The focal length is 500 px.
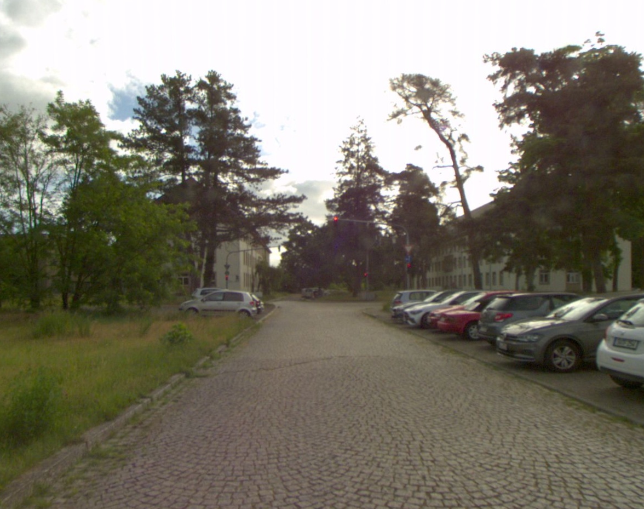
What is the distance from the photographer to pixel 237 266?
72515mm

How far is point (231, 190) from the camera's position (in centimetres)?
4792

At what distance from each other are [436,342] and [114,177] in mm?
16076

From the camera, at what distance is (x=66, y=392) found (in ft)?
23.2

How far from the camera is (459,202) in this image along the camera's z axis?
143 feet

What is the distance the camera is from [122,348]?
12606mm

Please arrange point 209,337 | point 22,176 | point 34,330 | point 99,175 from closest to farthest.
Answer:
point 209,337
point 34,330
point 22,176
point 99,175

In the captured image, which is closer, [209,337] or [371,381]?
[371,381]

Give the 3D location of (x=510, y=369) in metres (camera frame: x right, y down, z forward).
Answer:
(3.61, 2.23, 9.68)

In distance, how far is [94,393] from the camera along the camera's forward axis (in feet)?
22.4

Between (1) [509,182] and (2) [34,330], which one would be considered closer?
(2) [34,330]

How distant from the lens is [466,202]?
143ft

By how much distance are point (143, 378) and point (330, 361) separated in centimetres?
452

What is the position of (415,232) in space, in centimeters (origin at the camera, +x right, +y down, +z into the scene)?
(1053, -238, 5816)

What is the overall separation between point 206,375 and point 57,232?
13321 millimetres

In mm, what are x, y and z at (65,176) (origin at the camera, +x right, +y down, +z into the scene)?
(-12336, -3738, 23648)

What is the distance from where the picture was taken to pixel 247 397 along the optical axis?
24.7 feet

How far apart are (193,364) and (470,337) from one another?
335 inches

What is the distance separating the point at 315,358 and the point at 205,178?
33426 millimetres

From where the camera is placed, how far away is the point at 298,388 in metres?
8.35

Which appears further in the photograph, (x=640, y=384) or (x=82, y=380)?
(x=82, y=380)

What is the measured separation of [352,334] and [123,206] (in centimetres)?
1241

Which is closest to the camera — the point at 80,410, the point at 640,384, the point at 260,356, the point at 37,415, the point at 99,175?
the point at 37,415
